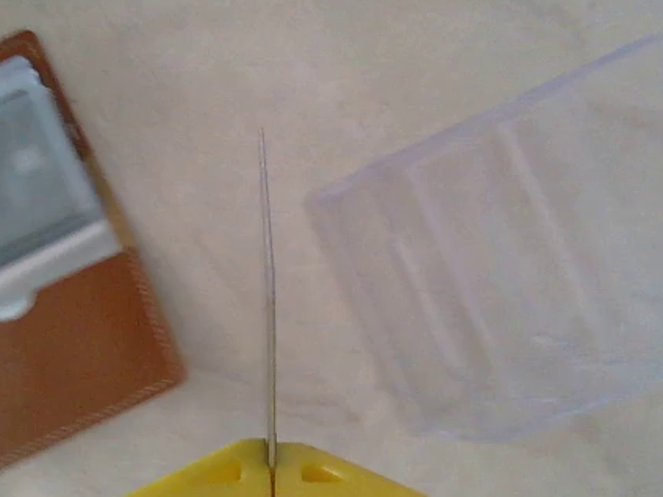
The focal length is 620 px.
[request] Point to the card holder.
[reply] <28, 377>
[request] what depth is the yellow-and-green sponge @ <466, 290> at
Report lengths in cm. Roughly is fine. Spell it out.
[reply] not visible
